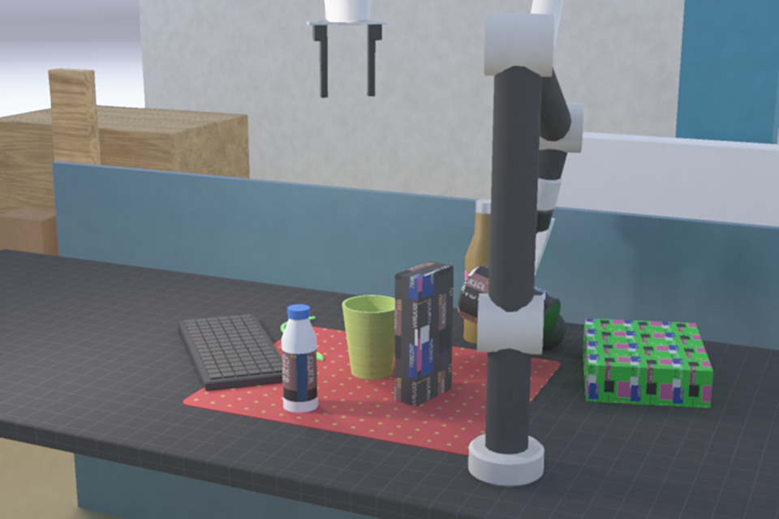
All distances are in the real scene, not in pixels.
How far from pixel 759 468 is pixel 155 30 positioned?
5.90m

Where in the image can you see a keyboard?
(231,352)

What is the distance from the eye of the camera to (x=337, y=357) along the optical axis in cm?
180.7

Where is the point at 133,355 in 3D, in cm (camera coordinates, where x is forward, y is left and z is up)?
(181.7, 40.4, -15.2)

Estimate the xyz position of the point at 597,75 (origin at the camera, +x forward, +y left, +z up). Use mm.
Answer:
(5126, -927, 822)

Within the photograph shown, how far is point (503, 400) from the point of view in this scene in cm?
136.4

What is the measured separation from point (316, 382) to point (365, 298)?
8.02 inches

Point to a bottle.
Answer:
[299, 362]

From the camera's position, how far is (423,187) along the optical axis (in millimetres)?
5838

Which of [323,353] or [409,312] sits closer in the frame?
[409,312]

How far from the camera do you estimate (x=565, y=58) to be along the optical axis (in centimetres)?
520.4

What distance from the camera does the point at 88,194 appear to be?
257.0 centimetres

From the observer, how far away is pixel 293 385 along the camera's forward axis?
5.190 ft

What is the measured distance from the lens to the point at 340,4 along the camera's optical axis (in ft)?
6.17

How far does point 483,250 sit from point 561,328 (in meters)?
0.17

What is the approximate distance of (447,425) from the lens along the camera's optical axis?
5.081ft

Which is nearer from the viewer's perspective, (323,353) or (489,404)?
(489,404)

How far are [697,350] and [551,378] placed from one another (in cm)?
21.6

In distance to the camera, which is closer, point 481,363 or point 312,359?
point 312,359
